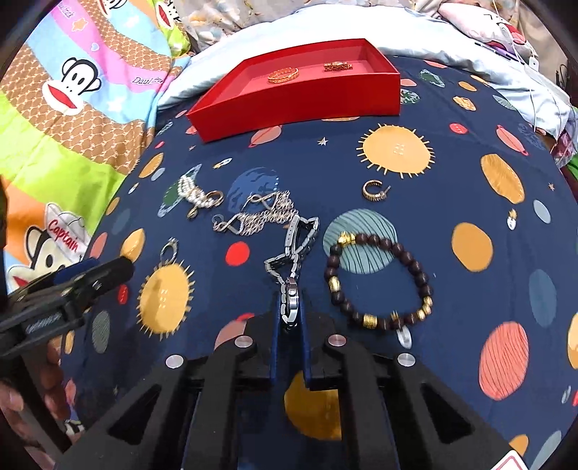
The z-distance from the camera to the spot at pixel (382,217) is 14 cm.
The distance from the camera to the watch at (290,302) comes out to 12 cm.
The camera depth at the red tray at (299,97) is 19 cm.
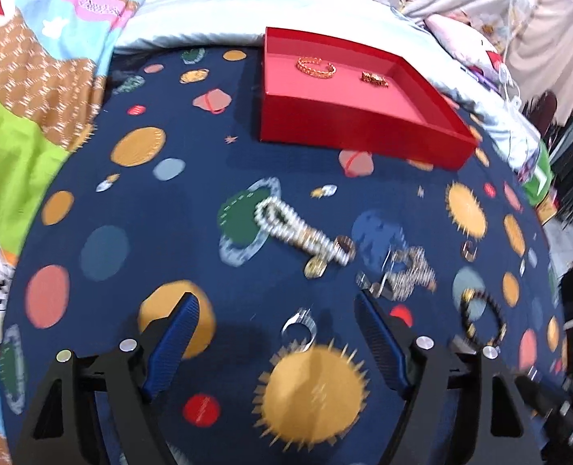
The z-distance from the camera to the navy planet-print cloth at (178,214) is 16 cm.
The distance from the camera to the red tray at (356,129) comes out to 20 cm.
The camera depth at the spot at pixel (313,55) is 33 cm.
